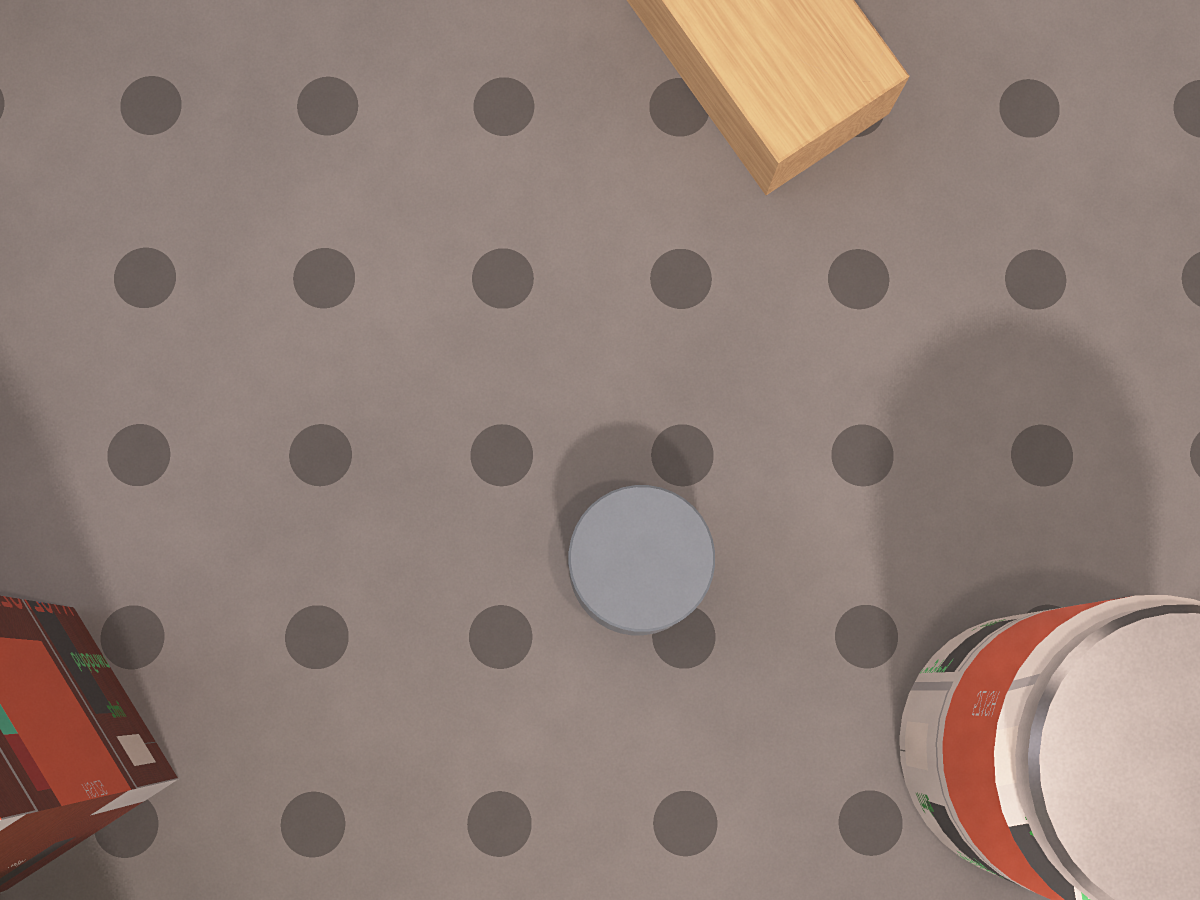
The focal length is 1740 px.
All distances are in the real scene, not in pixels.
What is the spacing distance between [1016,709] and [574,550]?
141 millimetres

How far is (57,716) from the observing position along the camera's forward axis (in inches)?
17.17

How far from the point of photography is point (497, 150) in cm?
54.2

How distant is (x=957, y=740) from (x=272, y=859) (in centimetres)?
20.6

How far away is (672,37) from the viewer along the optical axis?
20.75 inches

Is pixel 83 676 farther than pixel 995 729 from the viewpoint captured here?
Yes

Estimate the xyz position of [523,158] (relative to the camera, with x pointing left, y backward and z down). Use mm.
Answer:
(24, -542, -91)

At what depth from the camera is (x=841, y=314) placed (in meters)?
0.54

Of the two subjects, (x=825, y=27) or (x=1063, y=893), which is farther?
(x=825, y=27)

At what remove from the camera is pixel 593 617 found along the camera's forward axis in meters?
0.51

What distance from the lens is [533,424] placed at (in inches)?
20.88

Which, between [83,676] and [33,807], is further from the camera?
[83,676]

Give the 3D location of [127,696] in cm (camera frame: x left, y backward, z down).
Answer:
(14.0, -51.6, 7.3)

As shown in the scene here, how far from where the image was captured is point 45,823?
0.41m

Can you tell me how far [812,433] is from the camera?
531 mm

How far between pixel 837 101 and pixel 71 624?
270mm

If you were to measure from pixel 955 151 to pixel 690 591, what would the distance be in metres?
0.17
